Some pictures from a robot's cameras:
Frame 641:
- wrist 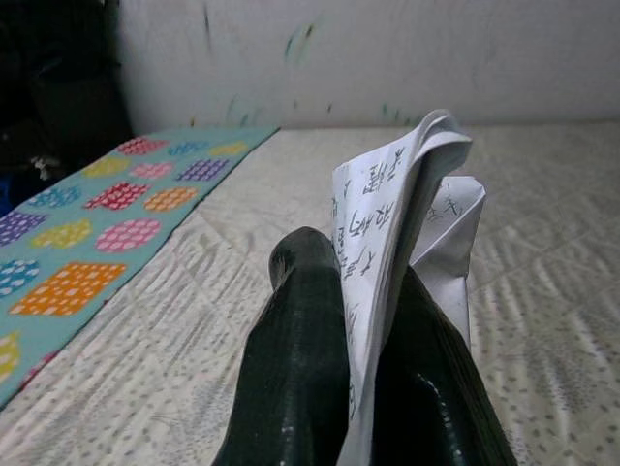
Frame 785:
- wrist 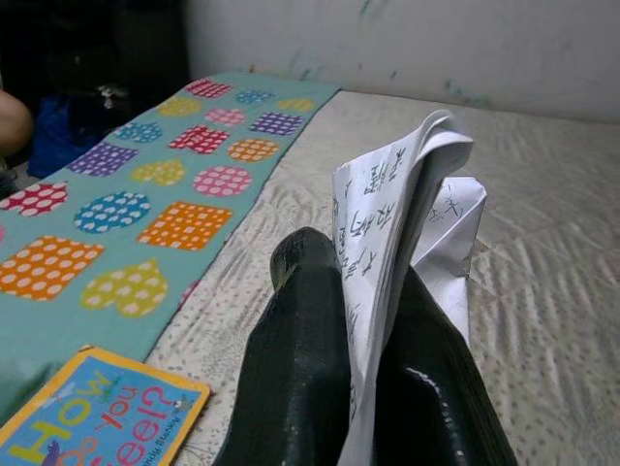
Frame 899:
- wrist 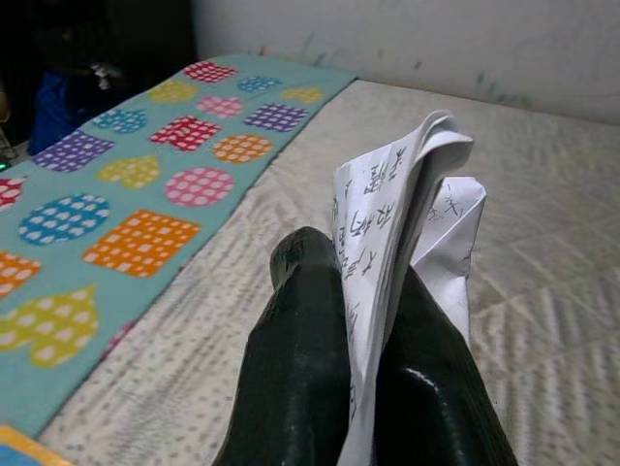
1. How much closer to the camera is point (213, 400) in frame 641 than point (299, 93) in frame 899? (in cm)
67.1 centimetres
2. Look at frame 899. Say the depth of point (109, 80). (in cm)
~119.4 centimetres
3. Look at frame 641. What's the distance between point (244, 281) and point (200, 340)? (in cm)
~12.8 centimetres
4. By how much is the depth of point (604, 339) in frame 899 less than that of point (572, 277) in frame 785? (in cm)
13.8 centimetres
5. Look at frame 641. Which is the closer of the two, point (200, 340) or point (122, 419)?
point (122, 419)
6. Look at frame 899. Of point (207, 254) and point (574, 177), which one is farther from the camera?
point (574, 177)
